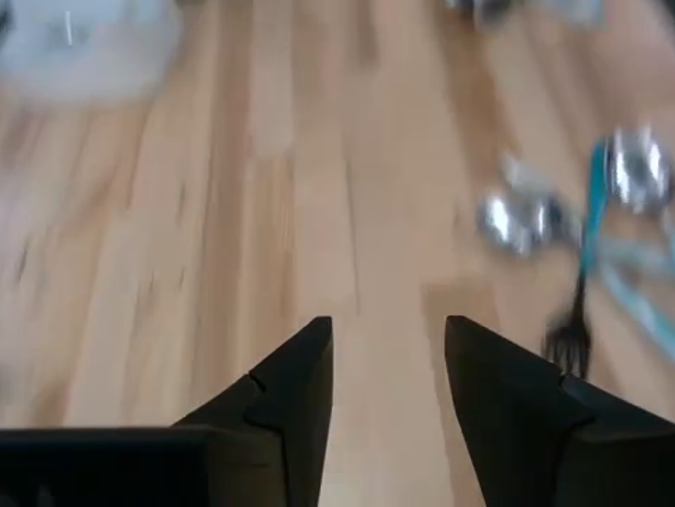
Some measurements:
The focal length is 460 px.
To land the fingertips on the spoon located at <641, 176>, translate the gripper 18.4cm to the right, 0.4cm up and 20.4cm forward.
